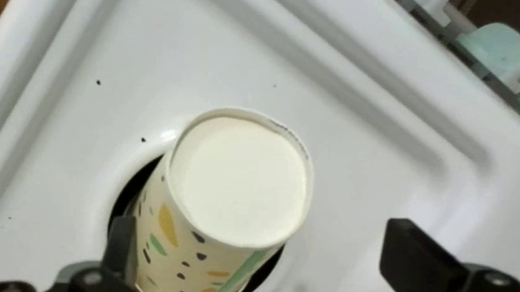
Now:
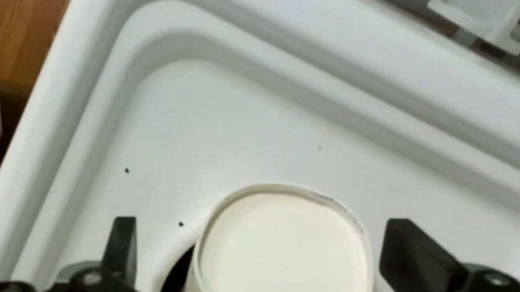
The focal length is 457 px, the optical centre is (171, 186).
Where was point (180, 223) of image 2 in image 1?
[143, 139]
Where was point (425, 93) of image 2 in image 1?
[372, 47]
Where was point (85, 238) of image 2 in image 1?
[50, 142]
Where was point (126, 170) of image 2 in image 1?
[97, 82]
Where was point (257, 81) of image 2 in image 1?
[231, 13]
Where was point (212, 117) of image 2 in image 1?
[184, 42]
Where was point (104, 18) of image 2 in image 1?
out of view
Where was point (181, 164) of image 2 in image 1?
[150, 83]
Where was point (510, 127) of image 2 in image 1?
[431, 87]
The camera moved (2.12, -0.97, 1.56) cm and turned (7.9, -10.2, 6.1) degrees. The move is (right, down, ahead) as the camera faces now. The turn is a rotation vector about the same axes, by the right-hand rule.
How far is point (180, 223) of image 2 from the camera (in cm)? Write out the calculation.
In image 1: (143, 139)
Lens distortion: small
Corrected for the turn = (143, 139) rotated by (-7.9, 10.2, -6.1) degrees = (223, 201)
Parallax in x = 223 - 180 = 43 px
Pixels from centre = 223 - 171 = 52 px
Depth = (focal length * move right - pixels from centre * move ahead) / parallax = (457 * 2.12 - 52 * 1.56) / 43 = (968.84 - 81.12) / 43 = 887.72 / 43 = 20.6 cm
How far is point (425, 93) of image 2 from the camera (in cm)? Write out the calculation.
In image 1: (372, 47)
Lens distortion: small
Corrected for the turn = (372, 47) rotated by (-7.9, 10.2, -6.1) degrees = (454, 78)
Parallax in x = 454 - 425 = 29 px
Pixels from centre = 454 - 171 = 283 px
Depth = (focal length * move right - pixels from centre * move ahead) / parallax = (457 * 2.12 - 283 * 1.56) / 29 = (968.84 - 441.48) / 29 = 527.36 / 29 = 18.2 cm
